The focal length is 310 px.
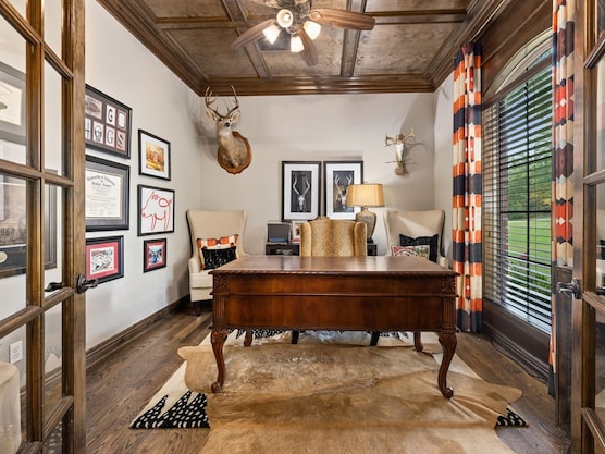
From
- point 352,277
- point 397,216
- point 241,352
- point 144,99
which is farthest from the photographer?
point 397,216

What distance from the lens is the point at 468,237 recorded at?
291cm

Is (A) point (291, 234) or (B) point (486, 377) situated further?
(A) point (291, 234)

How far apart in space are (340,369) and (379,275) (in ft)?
2.82

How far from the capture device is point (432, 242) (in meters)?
3.56

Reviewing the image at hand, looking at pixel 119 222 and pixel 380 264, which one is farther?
pixel 119 222

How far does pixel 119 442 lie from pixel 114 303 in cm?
136

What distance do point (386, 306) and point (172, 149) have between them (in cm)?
307

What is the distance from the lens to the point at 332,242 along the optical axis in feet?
9.63

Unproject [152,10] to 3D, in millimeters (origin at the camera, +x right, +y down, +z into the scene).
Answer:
(-1344, -1959, 2862)

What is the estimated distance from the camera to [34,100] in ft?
2.93

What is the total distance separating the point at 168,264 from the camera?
355 cm

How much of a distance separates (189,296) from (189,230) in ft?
2.77

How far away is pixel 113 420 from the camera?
5.65 ft

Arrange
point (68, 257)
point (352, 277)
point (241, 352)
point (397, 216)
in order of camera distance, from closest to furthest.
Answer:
1. point (68, 257)
2. point (352, 277)
3. point (241, 352)
4. point (397, 216)

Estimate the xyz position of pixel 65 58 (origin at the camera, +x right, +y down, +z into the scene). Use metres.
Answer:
(-0.77, -0.55, 1.05)

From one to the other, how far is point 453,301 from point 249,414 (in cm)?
132

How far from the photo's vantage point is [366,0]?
8.72 feet

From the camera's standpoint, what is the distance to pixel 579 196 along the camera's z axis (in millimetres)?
956

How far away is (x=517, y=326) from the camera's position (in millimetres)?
2355

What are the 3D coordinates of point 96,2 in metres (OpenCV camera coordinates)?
(-1.59, -1.74, 2.48)

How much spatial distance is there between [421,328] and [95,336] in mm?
2362

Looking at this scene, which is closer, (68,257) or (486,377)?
(68,257)
